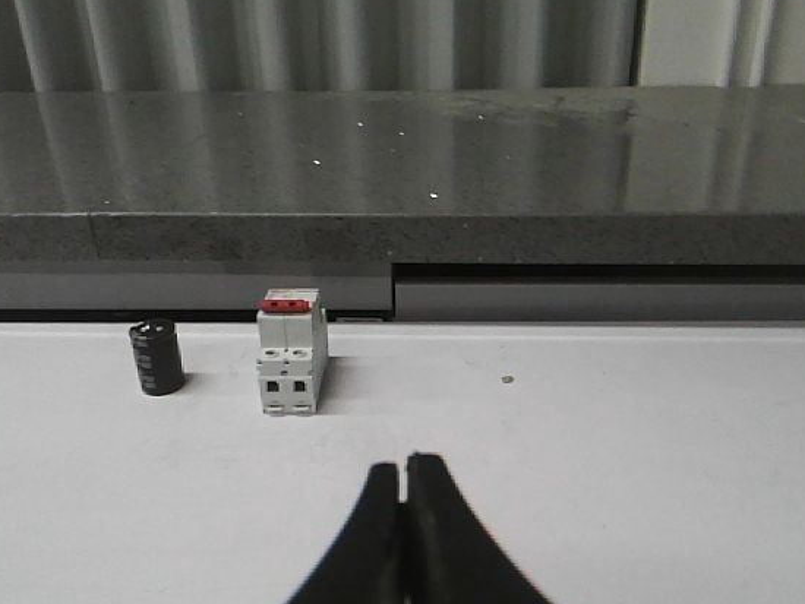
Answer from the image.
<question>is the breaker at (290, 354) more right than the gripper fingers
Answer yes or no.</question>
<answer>No</answer>
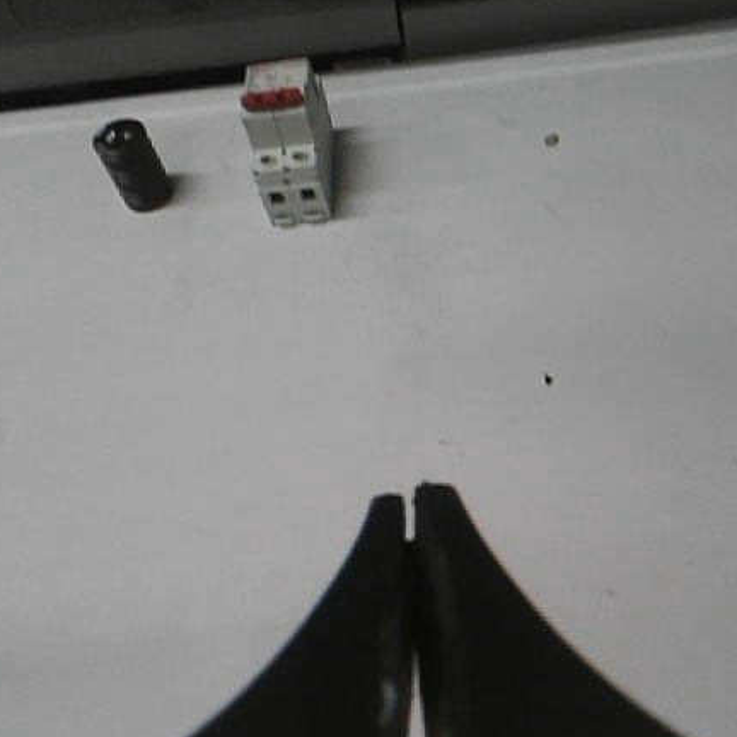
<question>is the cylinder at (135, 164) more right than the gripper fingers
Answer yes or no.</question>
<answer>No</answer>
